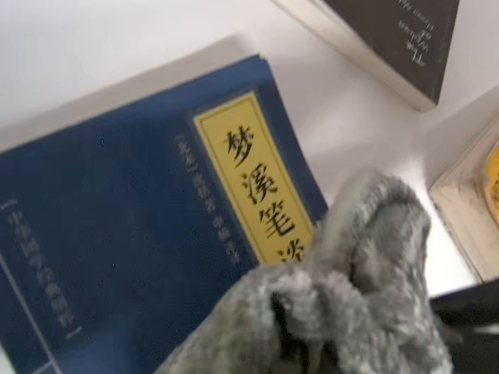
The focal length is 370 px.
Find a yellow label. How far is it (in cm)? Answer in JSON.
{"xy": [234, 127], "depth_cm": 16.4}
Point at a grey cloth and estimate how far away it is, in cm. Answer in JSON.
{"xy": [353, 295], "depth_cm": 8.5}
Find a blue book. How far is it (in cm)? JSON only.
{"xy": [106, 227], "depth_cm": 13.7}
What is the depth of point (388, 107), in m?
0.234
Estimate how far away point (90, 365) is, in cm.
12.8
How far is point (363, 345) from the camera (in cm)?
7.9
